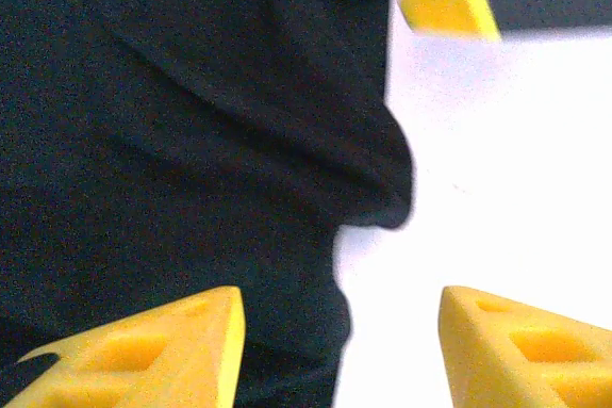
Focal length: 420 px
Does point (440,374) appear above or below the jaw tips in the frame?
Below.
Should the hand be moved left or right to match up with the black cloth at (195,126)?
left
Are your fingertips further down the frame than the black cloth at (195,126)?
Yes.
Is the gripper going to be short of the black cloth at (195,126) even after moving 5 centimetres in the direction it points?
Yes.
